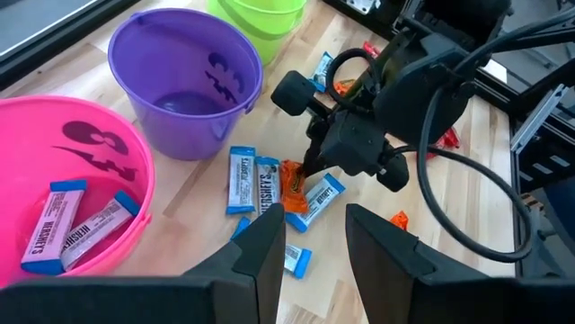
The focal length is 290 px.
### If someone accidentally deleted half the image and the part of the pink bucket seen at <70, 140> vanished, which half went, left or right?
Left.

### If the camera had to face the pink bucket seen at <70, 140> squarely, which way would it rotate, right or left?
Left.

